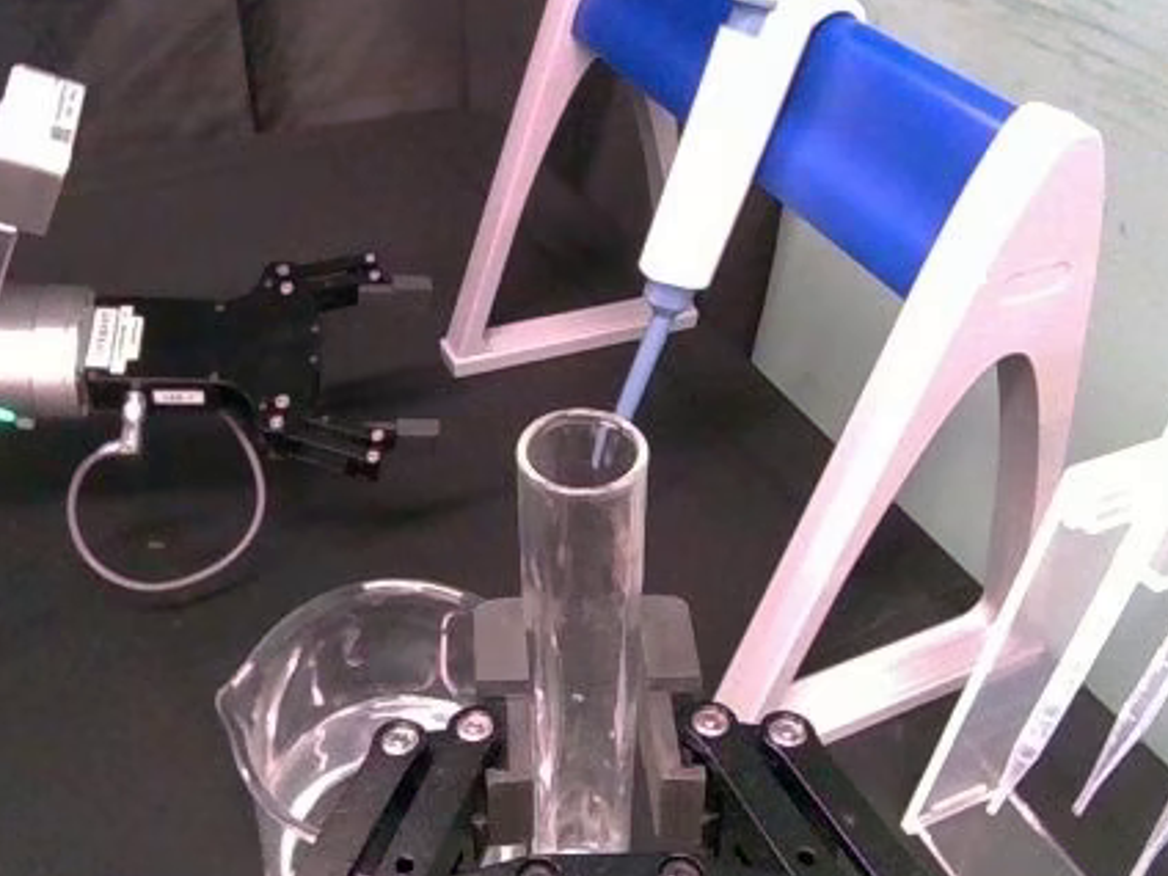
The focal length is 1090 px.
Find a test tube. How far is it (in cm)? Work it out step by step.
Pixel: (585, 461)
Edge pixels: (527, 632), (637, 632)
Span in pixels = 637 − 527 = 110 px
Real span ≈ 1.4 cm
Depth = focal length × real span ÷ span in pixels = 1090 × 1.4 ÷ 110 = 13.9 cm
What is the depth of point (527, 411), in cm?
61.4
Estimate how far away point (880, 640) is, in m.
0.499
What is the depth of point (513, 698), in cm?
14.1
